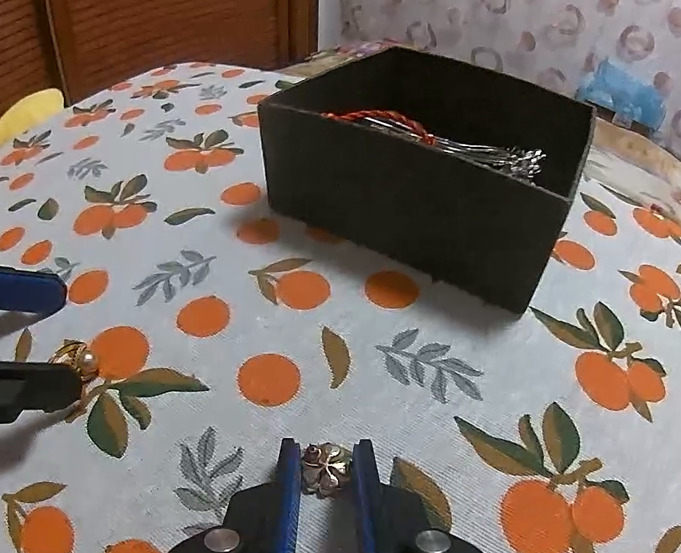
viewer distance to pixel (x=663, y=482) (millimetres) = 116
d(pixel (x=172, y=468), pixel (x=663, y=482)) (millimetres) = 168
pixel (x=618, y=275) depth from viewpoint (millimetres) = 192
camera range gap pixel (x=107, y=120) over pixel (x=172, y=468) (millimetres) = 197
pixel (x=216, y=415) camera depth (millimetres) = 135
